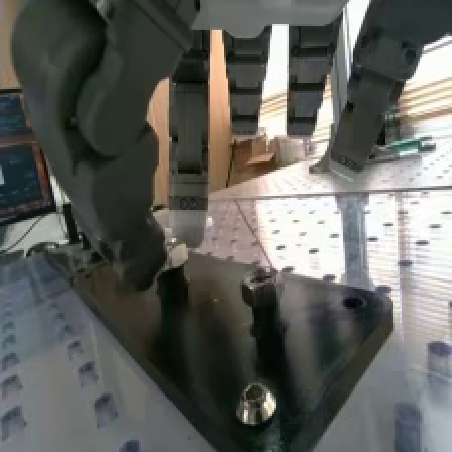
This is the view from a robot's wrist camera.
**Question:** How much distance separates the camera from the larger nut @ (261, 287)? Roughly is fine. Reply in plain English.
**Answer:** The larger nut @ (261, 287) is at a depth of 0.09 m.

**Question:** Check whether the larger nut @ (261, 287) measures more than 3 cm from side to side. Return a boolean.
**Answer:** False

